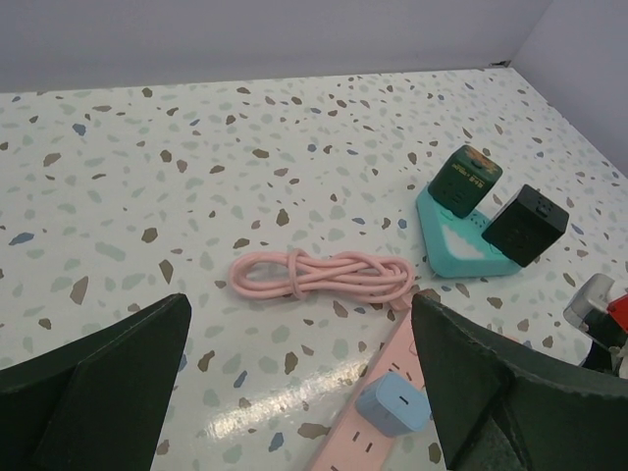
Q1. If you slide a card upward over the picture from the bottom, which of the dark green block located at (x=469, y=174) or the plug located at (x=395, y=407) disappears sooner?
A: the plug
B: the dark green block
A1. A

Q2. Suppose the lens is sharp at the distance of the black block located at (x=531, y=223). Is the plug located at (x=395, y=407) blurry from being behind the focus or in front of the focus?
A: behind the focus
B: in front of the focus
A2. B

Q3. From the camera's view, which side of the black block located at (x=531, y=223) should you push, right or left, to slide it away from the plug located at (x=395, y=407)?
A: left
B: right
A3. A

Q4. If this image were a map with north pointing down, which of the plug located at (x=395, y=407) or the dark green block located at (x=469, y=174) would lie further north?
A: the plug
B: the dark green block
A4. A

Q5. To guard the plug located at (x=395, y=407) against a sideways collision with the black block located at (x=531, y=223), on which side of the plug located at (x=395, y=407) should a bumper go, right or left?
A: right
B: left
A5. A

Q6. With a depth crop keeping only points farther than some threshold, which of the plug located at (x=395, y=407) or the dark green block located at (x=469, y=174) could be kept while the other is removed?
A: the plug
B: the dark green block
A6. B

